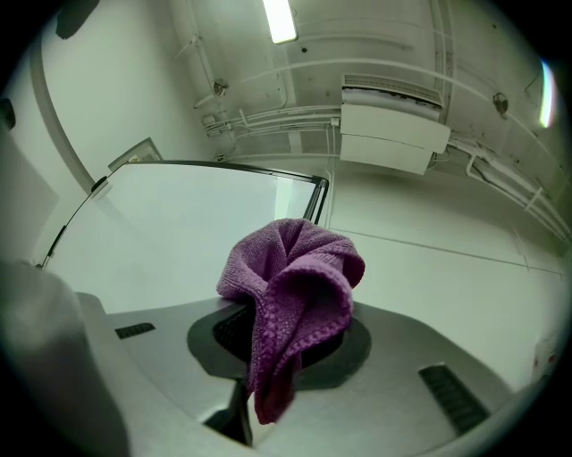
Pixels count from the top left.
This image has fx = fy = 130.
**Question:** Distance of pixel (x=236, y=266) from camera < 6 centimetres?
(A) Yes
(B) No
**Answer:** B

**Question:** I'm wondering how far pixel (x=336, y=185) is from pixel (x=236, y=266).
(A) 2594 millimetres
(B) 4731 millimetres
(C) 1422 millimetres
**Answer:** C

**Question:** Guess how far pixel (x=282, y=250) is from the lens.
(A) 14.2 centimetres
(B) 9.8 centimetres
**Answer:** B

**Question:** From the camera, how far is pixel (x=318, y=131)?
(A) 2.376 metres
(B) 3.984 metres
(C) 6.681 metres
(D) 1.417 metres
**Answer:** D

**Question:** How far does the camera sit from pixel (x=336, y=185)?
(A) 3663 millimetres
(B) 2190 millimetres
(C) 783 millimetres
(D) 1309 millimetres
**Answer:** D

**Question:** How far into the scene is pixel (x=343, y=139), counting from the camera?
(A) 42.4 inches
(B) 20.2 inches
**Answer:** A

